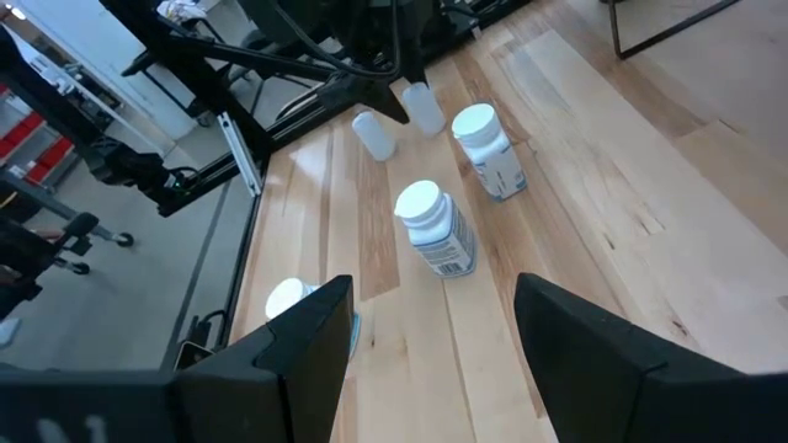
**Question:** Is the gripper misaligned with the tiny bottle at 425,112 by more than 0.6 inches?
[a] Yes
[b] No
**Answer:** [a] Yes

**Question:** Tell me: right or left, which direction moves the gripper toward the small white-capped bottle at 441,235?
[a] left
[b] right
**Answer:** [b] right

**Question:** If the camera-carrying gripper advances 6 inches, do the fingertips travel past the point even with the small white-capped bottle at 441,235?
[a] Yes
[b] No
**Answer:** [b] No

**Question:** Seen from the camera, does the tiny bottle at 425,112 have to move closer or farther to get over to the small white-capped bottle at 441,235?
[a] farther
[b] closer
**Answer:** [b] closer

